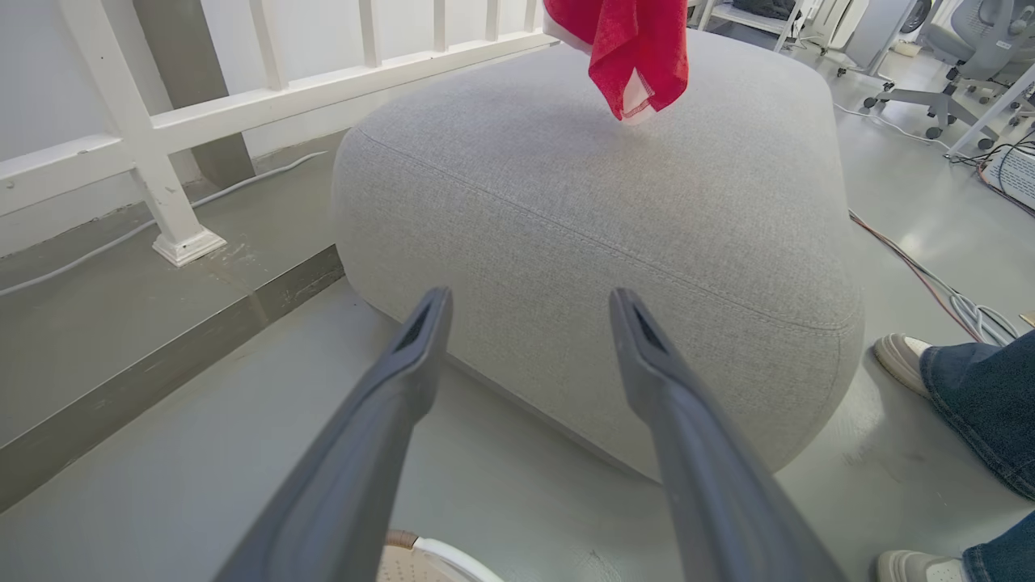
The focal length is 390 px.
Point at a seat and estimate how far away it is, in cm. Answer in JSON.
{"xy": [606, 218], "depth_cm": 32.9}
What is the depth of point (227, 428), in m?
0.467
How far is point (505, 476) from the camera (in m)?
0.476
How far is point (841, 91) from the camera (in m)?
2.524
